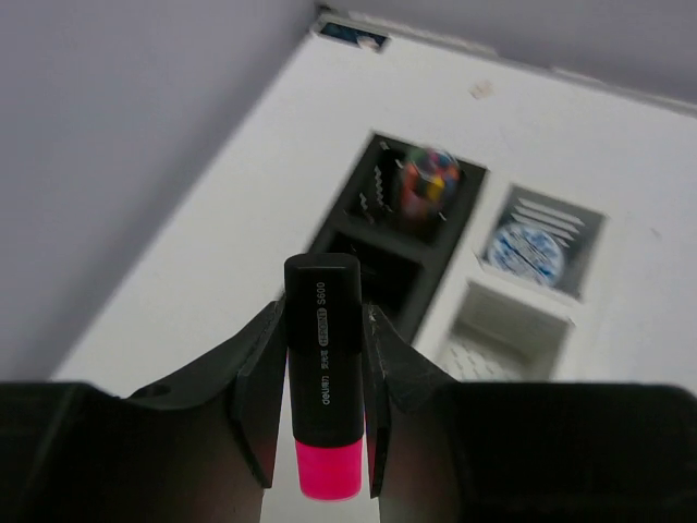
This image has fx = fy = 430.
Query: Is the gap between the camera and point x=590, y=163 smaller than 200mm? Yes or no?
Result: No.
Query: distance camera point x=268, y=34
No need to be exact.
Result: Around 60cm.
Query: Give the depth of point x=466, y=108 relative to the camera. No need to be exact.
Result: Around 54cm.
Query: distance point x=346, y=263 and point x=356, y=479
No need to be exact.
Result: Around 8cm.
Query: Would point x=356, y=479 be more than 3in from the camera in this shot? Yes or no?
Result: Yes.
